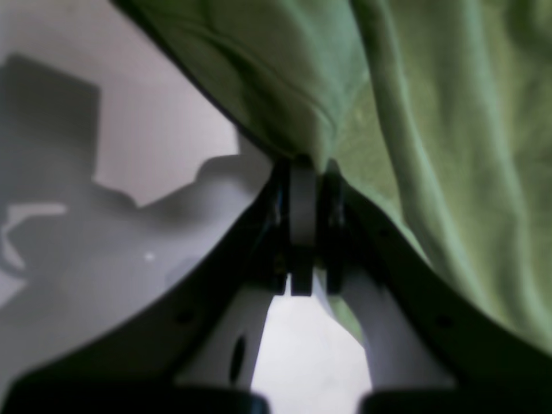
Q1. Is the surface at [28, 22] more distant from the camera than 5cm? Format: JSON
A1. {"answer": true}

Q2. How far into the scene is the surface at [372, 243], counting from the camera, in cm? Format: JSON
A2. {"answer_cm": 7.5}

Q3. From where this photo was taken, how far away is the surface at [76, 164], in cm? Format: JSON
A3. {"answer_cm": 10.4}

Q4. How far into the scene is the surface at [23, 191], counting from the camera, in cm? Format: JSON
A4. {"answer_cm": 10.2}

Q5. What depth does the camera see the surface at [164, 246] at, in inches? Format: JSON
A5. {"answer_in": 4.7}

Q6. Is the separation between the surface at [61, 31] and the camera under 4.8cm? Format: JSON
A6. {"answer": false}

